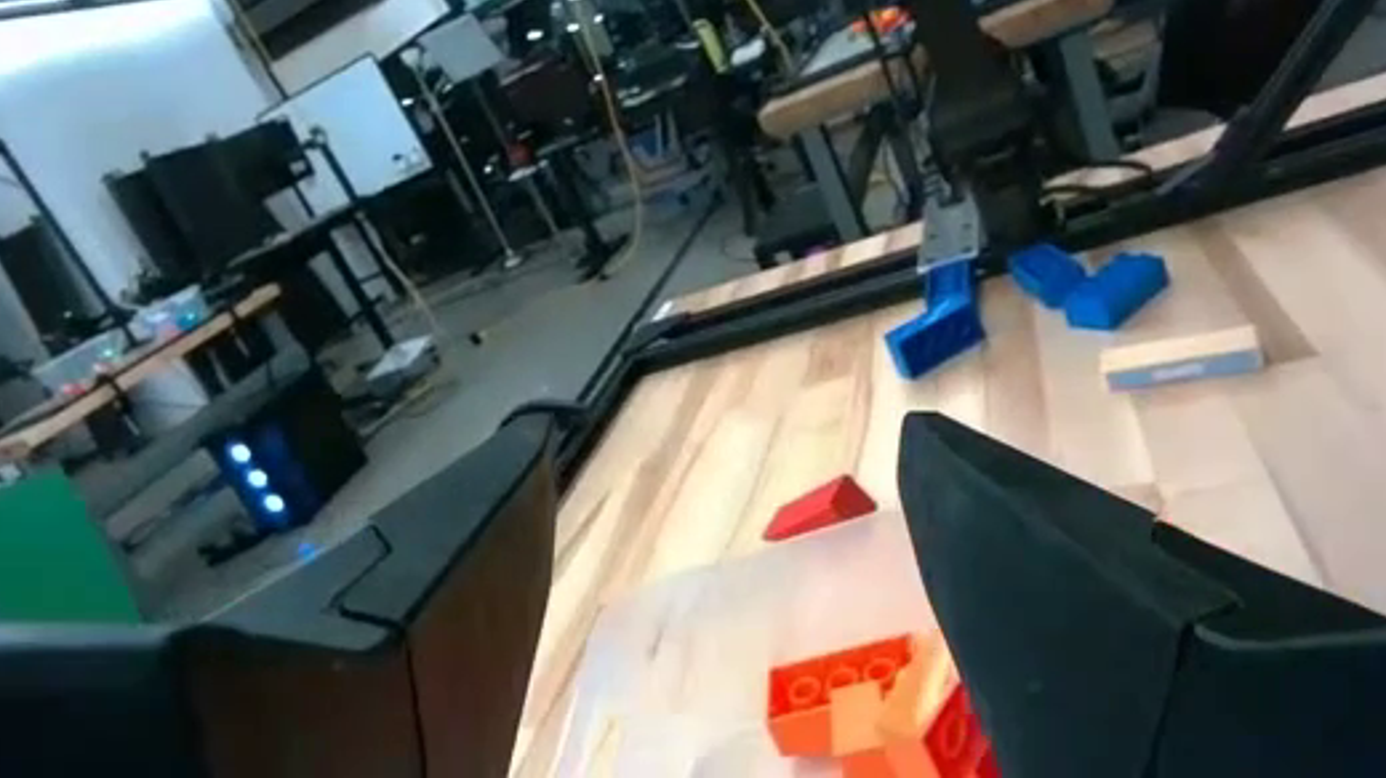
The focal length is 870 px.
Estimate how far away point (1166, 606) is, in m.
0.060
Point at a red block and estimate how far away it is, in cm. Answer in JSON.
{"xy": [832, 499], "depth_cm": 47.6}
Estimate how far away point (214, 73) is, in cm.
503.7
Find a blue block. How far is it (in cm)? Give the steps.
Pixel: (1128, 281)
Opposite edges: (1073, 327), (1159, 255)
Size in the image = sqrt((1159 - 1073)^2 + (327 - 255)^2) = 112 px
Actual size ≈ 7.2 cm
Distance = focal length * actual size / size in the image = 870 * 7.2 / 112 = 55.9 cm
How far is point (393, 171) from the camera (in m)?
4.796
